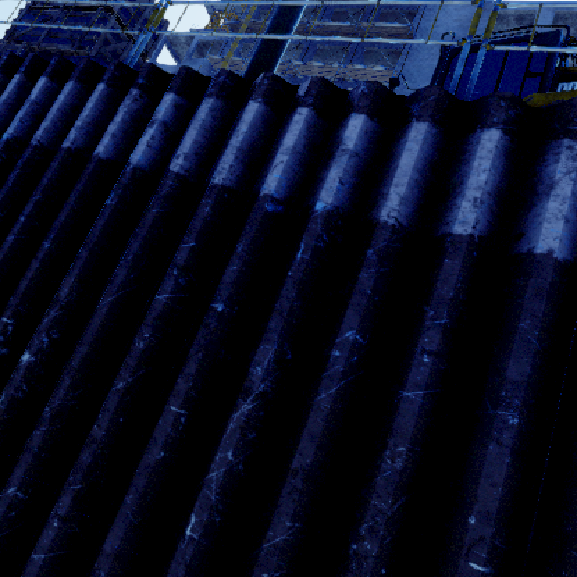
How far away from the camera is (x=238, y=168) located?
3869mm

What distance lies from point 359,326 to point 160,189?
2175mm

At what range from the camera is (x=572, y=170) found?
3111 mm

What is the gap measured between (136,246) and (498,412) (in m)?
2.94

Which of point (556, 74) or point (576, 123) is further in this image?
point (556, 74)

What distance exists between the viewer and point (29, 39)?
22.9 ft

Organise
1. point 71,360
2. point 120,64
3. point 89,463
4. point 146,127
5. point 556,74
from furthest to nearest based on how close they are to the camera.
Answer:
point 556,74, point 120,64, point 146,127, point 71,360, point 89,463

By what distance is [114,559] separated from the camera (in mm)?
3051

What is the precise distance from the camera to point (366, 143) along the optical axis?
3643 mm

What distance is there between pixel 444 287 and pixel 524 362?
0.62 metres

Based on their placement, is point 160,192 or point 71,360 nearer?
point 71,360

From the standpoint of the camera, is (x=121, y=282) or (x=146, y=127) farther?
(x=146, y=127)

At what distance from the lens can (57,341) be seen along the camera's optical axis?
380 centimetres

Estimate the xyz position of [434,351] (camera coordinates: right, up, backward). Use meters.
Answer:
(0.90, -0.38, -2.97)

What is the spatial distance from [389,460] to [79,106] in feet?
15.8

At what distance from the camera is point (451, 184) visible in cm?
339

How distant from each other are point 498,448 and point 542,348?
0.65 m

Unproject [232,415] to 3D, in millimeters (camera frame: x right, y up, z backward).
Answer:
(-399, -860, -3149)

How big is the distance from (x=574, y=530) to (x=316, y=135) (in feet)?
10.2

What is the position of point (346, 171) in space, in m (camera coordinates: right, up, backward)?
(0.45, 0.94, -3.55)

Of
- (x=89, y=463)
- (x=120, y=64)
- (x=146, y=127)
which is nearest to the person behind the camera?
(x=89, y=463)

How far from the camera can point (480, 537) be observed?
264 cm

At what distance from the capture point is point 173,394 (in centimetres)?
330
